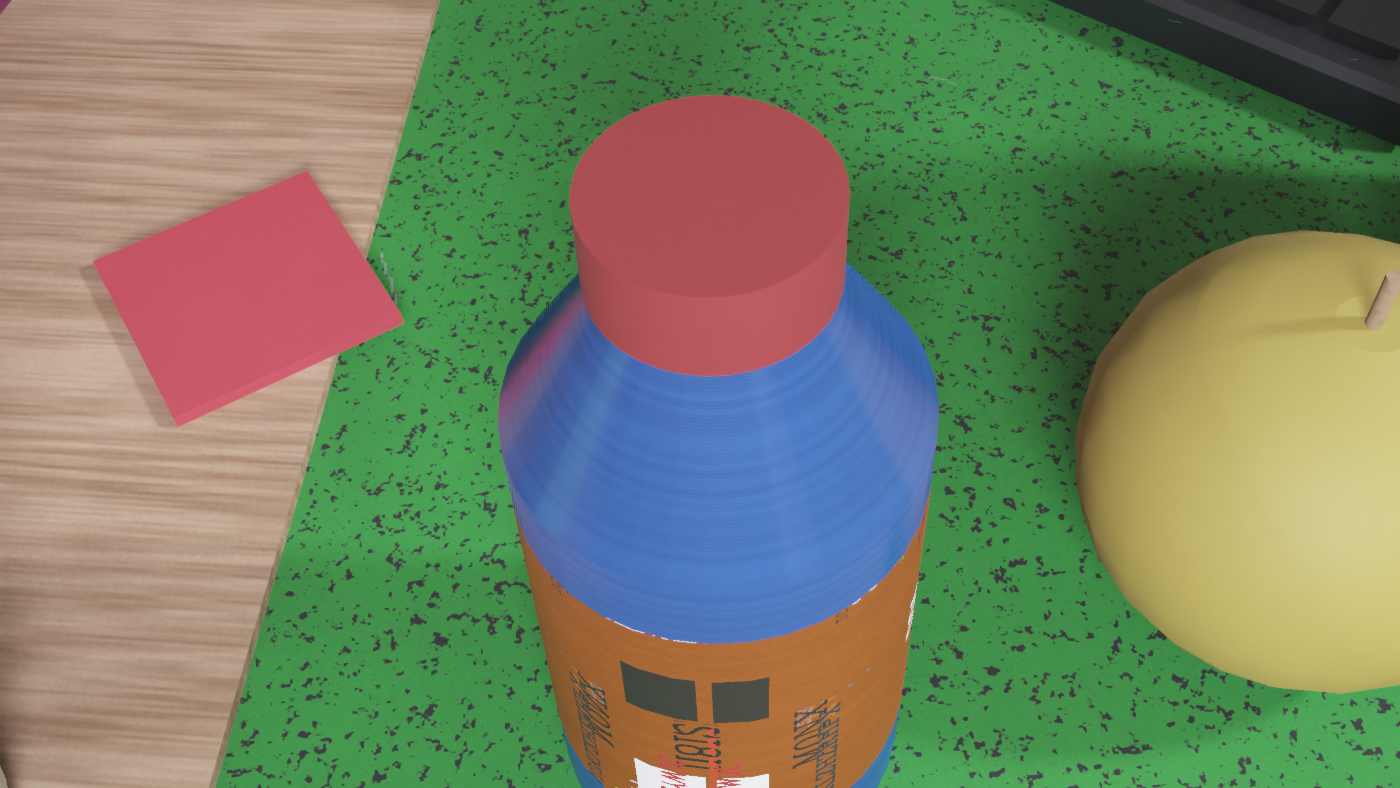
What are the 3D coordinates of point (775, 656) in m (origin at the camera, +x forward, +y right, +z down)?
(0.203, 0.009, 0.032)

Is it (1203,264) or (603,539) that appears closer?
(603,539)

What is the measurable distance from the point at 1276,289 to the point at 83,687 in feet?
0.662

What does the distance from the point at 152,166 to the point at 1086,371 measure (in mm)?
199

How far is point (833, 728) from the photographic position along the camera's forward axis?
22.7 cm

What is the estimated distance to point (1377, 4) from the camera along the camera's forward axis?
0.349 m

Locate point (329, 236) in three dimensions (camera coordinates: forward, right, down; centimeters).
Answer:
(33.4, -7.5, -3.2)

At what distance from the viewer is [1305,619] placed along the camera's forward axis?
23.3 cm

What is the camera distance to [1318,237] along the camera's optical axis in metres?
0.251

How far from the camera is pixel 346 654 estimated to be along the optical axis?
28.2 centimetres

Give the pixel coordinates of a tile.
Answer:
(245, 296)

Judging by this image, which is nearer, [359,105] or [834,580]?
[834,580]

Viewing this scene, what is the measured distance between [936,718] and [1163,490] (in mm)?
58

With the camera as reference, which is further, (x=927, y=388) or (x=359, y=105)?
(x=359, y=105)

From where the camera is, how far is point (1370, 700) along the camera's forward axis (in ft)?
0.888

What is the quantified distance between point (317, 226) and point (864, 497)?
7.09 inches

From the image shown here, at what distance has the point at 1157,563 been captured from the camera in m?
0.243

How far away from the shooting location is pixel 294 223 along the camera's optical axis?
33.6 cm
